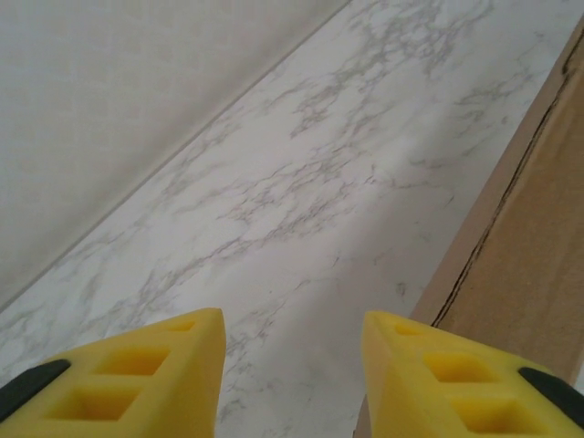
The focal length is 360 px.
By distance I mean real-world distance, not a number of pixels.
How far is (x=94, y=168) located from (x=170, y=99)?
16.2 centimetres

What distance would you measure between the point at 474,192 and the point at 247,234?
252 millimetres

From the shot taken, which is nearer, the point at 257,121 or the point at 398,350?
the point at 398,350

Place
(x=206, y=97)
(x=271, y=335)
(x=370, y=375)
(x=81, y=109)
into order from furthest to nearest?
(x=206, y=97)
(x=81, y=109)
(x=271, y=335)
(x=370, y=375)

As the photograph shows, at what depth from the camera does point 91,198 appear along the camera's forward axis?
0.58m

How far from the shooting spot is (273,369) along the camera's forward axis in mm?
328

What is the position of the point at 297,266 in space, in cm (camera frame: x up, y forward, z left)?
(-5.3, 38.2, -0.7)

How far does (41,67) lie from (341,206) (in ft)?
1.39

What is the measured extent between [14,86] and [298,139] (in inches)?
14.51

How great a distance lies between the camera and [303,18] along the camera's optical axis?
0.67 metres

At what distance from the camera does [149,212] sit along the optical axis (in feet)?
1.75

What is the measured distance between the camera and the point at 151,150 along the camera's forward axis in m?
0.61

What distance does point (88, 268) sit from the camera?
514 millimetres

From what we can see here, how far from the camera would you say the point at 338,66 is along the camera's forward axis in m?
0.56

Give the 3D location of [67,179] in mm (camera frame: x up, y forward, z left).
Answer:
(58, 541, 340)

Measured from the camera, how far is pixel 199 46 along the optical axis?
0.57m

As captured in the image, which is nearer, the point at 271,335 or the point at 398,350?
the point at 398,350

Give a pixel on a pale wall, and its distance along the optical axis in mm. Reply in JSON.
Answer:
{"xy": [109, 92], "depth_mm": 518}

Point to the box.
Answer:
(529, 265)
